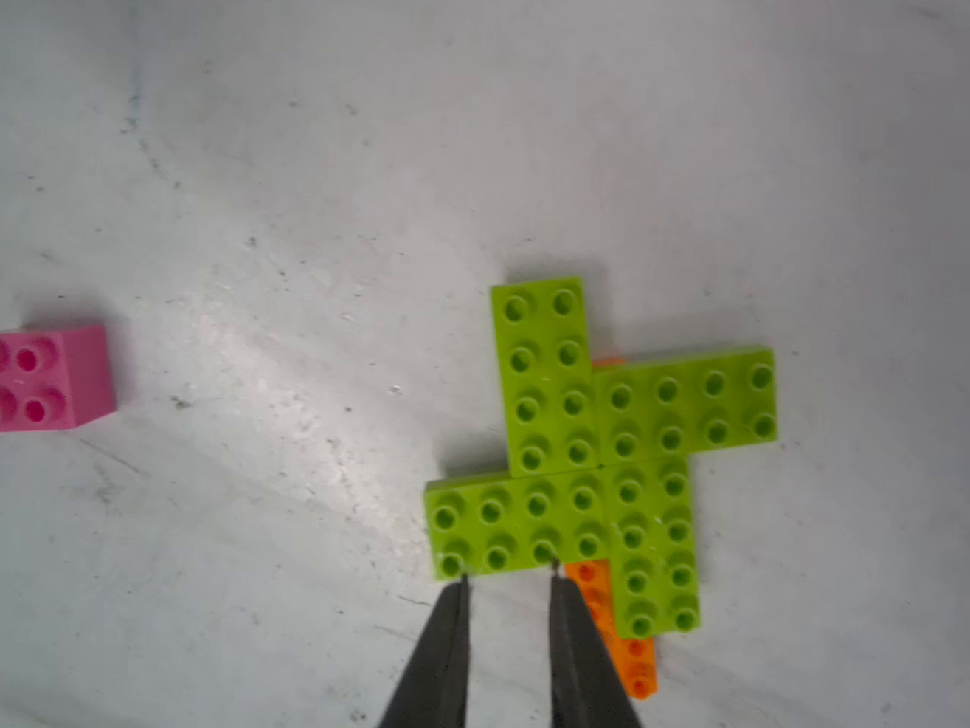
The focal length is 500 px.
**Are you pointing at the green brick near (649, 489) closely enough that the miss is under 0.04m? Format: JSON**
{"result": false}

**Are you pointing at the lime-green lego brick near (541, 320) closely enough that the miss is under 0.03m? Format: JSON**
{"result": true}

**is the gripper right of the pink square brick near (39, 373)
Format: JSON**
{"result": true}

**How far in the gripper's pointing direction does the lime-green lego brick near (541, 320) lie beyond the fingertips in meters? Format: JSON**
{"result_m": 0.089}

